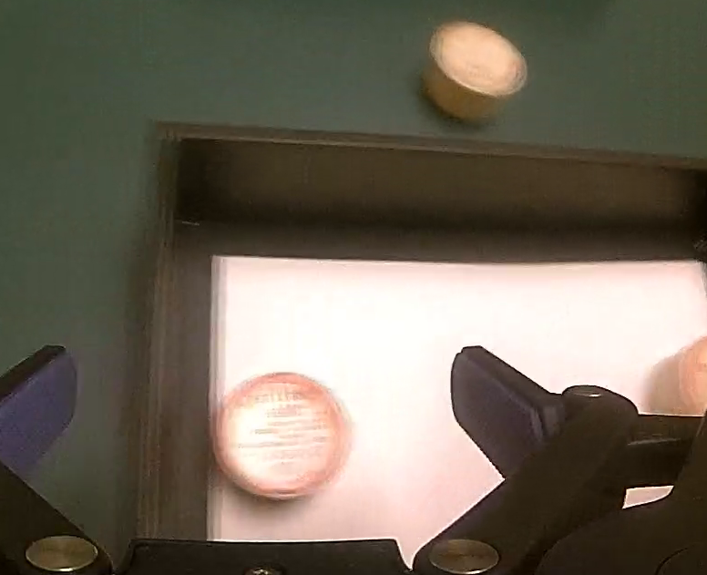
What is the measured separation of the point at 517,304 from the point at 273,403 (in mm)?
113

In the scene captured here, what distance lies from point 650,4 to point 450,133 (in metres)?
0.20

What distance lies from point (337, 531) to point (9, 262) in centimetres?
15.7

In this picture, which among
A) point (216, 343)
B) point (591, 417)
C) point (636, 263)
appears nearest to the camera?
point (591, 417)

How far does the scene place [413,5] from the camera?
0.33 m

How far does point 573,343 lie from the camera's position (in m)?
0.27

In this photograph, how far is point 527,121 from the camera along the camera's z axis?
0.32 meters

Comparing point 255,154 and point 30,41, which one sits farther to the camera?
point 30,41

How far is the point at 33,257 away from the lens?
0.24 meters

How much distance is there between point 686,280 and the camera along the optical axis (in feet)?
0.97

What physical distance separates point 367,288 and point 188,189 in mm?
78

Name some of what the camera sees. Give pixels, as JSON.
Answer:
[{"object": "tray", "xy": [189, 188]}]

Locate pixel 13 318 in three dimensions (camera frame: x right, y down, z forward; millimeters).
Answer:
(-125, 14, 230)

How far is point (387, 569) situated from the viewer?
0.212ft

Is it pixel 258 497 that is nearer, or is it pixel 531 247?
pixel 258 497

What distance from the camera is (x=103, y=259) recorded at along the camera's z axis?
0.25m

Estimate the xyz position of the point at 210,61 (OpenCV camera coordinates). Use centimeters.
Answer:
(-6.4, -10.2, 29.2)

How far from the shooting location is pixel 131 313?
0.792 feet
